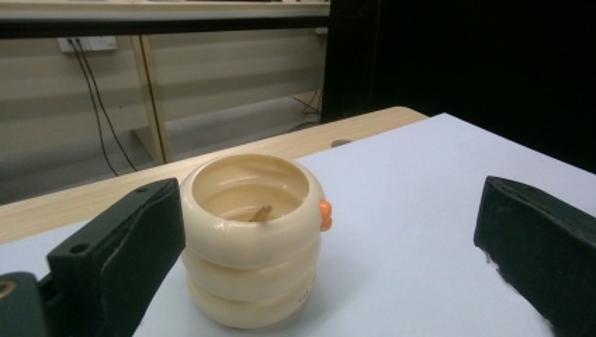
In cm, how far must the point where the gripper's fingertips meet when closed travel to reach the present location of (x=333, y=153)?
33.4

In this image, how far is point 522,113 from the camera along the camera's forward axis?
93.9 centimetres

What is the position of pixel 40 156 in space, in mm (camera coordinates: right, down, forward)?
(-1083, -51, 1268)

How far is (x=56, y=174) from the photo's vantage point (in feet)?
4.226

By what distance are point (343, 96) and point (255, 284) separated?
142.5cm

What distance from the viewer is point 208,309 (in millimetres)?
213

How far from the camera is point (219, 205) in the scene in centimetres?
24.1

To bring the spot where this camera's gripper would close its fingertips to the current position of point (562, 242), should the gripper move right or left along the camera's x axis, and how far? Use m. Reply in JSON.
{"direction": "right", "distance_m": 0.048}

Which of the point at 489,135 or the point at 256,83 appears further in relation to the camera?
the point at 256,83

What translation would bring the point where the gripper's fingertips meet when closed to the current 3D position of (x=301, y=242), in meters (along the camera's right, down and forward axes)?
(-0.007, 0.038, 0.075)

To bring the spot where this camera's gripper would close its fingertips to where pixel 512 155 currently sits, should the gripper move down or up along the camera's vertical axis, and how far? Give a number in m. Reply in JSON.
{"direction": "up", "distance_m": 0.029}

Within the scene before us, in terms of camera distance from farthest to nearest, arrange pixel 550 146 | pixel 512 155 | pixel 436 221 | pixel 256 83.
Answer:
pixel 256 83 > pixel 550 146 > pixel 512 155 > pixel 436 221

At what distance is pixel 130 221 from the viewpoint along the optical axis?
0.062 meters

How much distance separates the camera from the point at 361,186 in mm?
382

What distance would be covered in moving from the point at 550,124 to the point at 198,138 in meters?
1.526

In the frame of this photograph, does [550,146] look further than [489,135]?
Yes

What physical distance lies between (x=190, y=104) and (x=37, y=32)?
0.738 meters

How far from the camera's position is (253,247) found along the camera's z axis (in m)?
0.173

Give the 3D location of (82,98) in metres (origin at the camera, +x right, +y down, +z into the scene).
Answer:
(-0.818, -0.264, 1.145)

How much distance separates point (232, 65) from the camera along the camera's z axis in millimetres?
1503

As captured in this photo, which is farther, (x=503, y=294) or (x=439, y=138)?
(x=439, y=138)

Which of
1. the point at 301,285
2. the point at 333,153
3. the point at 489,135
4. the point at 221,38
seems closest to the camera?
the point at 301,285

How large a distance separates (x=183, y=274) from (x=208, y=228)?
0.107m

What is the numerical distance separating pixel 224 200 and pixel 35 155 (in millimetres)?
1454

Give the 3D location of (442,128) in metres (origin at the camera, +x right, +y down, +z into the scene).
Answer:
(0.260, -0.073, 0.548)

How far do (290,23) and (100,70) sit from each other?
0.738 metres

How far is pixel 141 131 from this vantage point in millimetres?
1445
